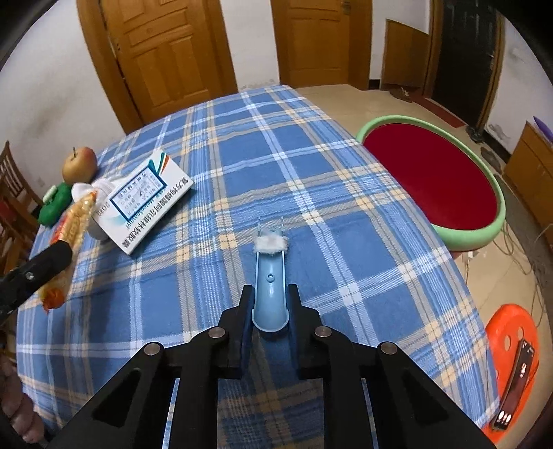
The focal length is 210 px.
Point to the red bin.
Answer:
(436, 182)

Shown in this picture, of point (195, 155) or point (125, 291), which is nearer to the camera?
point (125, 291)

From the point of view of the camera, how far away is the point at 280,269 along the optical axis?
12.9 cm

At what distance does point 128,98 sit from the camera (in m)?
1.205

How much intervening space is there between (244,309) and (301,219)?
9.0 cm

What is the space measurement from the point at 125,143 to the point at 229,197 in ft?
0.991

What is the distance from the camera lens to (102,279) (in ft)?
0.489

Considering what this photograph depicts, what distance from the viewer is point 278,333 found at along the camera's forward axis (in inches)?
4.62

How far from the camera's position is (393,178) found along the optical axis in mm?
179

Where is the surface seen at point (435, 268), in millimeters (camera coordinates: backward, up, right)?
(-125, -24, 123)

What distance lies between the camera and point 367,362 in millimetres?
63

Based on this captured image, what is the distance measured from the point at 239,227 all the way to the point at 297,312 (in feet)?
0.294

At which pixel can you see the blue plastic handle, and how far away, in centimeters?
[269, 287], 12.2 centimeters

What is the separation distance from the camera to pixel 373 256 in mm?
138

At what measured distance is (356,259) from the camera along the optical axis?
0.139 metres

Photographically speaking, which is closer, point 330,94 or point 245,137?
point 245,137

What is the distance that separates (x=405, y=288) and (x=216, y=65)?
1944mm

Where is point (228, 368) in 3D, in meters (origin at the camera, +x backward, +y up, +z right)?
(-0.064, -0.046, -0.015)

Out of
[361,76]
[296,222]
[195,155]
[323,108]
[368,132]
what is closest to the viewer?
[296,222]
